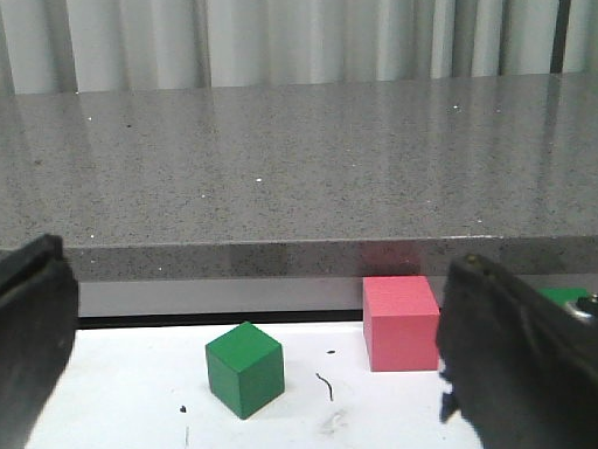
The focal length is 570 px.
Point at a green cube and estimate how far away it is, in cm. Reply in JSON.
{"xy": [243, 358], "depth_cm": 47.2}
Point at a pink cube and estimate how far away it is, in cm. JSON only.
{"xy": [402, 311], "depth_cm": 50.1}
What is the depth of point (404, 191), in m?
0.66
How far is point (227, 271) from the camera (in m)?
0.57
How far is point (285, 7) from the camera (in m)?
1.14
